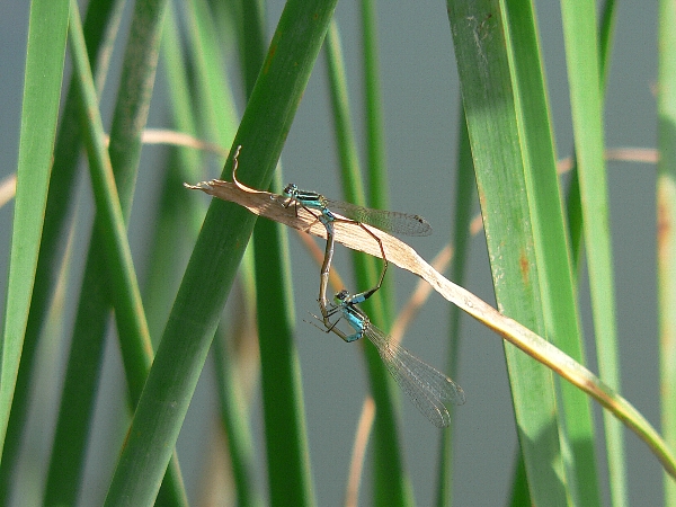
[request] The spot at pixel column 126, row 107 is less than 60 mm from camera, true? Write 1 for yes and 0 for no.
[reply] 0
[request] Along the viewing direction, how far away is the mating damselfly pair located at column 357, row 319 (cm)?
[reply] 15.4 cm.
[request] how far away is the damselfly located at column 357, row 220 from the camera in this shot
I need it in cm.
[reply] 13.6 cm.
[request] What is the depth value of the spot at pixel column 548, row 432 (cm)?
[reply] 10.1 cm.
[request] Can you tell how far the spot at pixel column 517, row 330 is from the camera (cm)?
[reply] 9.8 cm.
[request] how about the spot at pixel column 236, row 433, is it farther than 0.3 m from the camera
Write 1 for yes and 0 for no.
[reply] 0
